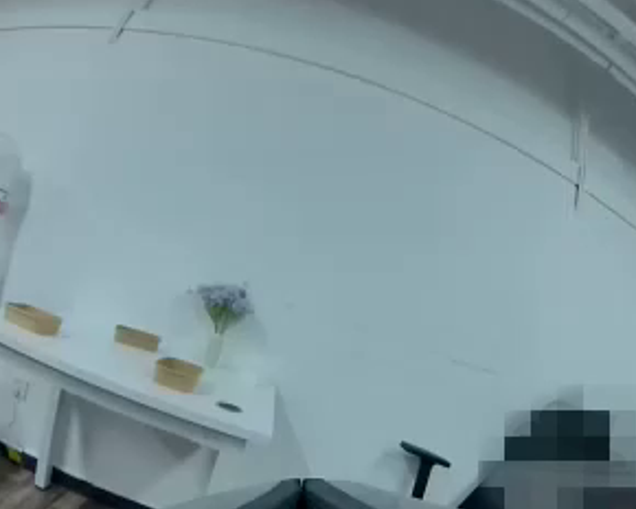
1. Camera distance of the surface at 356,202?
146 cm
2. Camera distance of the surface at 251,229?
137 cm
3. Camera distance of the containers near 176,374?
73 cm
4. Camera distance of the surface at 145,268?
128 cm
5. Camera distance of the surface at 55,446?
105 cm
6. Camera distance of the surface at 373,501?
8 cm
